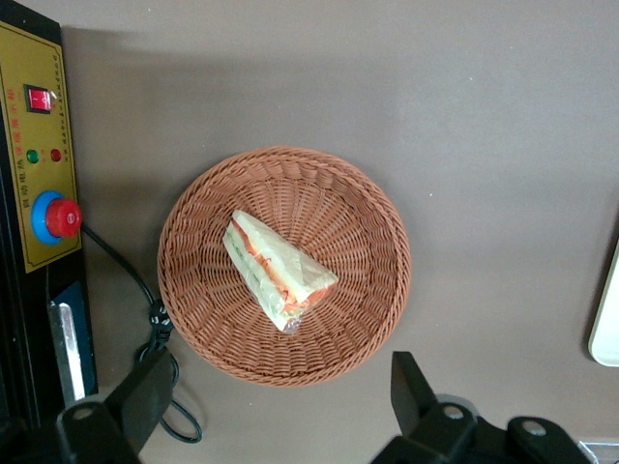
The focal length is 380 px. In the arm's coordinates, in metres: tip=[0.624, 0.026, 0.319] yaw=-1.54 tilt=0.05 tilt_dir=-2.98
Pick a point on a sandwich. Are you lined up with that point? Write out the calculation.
Sandwich: pixel (278, 270)
Where the gripper would land: (299, 227)
Error right in the image ≈ -0.021 m
Error up in the image ≈ -0.028 m
Image right, in the arm's axes = (cos(yaw), sin(yaw)) = (cos(-1.54), sin(-1.54)) = (0.031, -1.000)
Image up, in the arm's axes = (-sin(yaw), cos(yaw)) = (1.000, 0.031)
Move = error right × image right + error up × image up = -0.021 × (0.031, -1.000) + (-0.028) × (1.000, 0.031) = (-0.029, 0.020) m
Target = tip + move = (0.624, 0.026) + (-0.029, 0.020) = (0.595, 0.046) m
Length of the move = √((-0.029)² + 0.020²) = 0.035 m
Lined up (within 0.02 m)? 0.035 ≥ 0.02, so no
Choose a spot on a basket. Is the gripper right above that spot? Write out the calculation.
Basket: pixel (368, 318)
Where the gripper would land: (299, 227)
Error right in the image ≈ 0.085 m
Error up in the image ≈ -0.116 m
Image right, in the arm's axes = (cos(yaw), sin(yaw)) = (cos(-1.54), sin(-1.54)) = (0.031, -1.000)
Image up, in the arm's axes = (-sin(yaw), cos(yaw)) = (1.000, 0.031)
Move = error right × image right + error up × image up = 0.085 × (0.031, -1.000) + (-0.116) × (1.000, 0.031) = (-0.113, -0.089) m
Target = tip + move = (0.624, 0.026) + (-0.113, -0.089) = (0.511, -0.063) m
Length of the move = √((-0.113)² + (-0.089)²) = 0.144 m
Lined up (within 0.02 m)? 0.144 ≥ 0.02, so no
